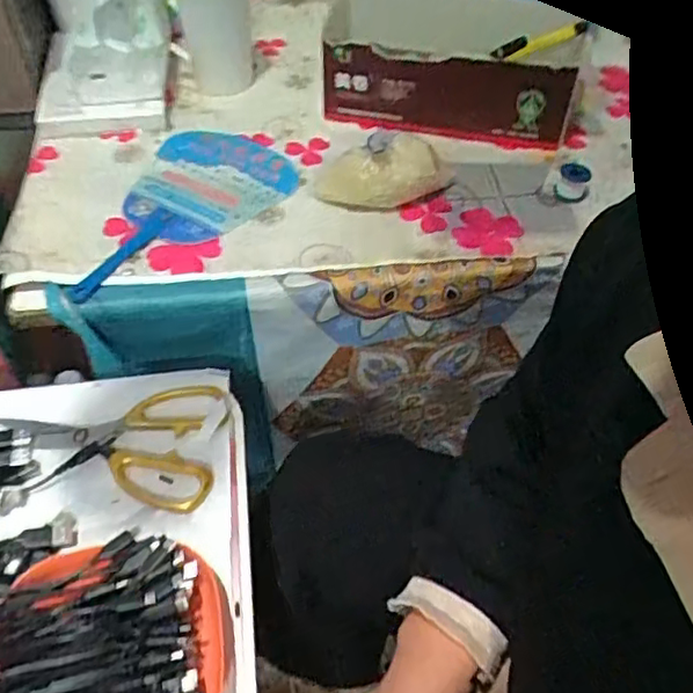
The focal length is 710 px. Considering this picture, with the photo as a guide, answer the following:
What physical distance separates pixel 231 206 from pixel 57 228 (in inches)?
6.36

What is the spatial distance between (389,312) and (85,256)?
280 mm

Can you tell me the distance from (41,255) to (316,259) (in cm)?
24.5

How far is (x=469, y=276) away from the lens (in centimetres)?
64.5

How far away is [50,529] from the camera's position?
49.2 cm

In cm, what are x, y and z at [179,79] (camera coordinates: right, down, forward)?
(-18.8, -30.0, 80.2)

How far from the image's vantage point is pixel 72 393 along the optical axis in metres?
0.573

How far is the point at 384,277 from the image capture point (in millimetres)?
635

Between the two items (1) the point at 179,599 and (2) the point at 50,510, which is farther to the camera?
(2) the point at 50,510

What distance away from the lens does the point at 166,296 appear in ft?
2.049

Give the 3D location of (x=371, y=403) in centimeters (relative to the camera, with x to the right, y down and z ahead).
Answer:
(2.7, 6.3, 77.8)

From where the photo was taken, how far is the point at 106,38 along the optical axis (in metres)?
0.717

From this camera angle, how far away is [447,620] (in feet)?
1.489

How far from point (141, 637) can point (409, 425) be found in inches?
17.96

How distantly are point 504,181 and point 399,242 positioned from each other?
0.452 feet

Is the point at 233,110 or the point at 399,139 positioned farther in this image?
the point at 233,110

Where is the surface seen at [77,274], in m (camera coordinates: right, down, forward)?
(-0.237, -0.064, 0.626)

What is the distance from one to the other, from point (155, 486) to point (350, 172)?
33.8 cm

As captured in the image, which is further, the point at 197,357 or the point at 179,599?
the point at 197,357

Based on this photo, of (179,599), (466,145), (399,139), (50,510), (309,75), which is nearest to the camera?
(179,599)

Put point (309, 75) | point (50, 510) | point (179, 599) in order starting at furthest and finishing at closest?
point (309, 75) → point (50, 510) → point (179, 599)

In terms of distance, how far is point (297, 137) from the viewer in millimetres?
763

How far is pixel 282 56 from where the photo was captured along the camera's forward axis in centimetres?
86.0
